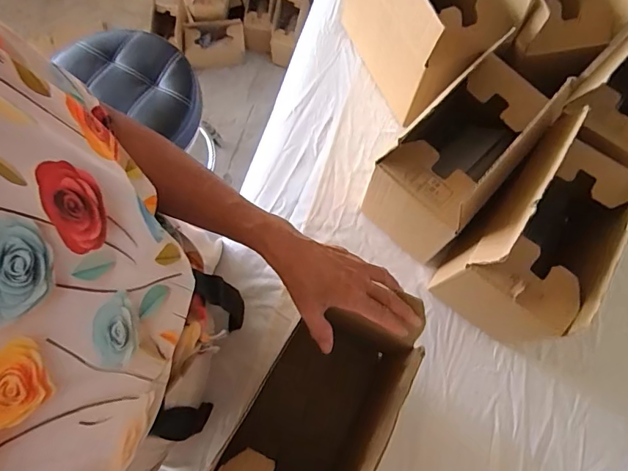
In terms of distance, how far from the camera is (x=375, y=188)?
601 mm

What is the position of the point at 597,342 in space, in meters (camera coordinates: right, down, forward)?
(0.416, 0.158, 0.659)

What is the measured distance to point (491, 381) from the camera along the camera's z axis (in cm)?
65.0

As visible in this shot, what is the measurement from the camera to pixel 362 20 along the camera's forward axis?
74.9cm

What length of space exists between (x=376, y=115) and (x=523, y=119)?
246 millimetres

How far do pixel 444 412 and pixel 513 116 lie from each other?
418 millimetres

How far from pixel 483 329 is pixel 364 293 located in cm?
32.4

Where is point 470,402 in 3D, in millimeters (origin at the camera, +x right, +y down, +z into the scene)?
(225, 239, 644)

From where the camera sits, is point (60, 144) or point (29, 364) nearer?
point (29, 364)

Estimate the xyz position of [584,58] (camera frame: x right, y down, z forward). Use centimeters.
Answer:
(38.1, -25.0, 63.3)

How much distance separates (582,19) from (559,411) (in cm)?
54.0

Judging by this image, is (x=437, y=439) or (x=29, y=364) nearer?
(x=29, y=364)

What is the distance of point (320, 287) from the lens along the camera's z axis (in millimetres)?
405

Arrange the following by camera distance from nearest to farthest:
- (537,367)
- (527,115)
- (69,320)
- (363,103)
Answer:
(69,320) < (527,115) < (537,367) < (363,103)

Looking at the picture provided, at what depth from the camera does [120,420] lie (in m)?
0.257

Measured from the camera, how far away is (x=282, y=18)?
1.451 metres

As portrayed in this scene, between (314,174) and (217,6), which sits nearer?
(314,174)

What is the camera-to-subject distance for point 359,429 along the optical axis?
62.0 centimetres

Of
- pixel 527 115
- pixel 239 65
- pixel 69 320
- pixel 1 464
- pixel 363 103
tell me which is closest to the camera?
pixel 1 464

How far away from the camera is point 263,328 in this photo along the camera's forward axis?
650mm

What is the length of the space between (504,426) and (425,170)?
0.384 meters

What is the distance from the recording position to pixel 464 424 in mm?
635

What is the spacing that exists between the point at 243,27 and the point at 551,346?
1263 mm
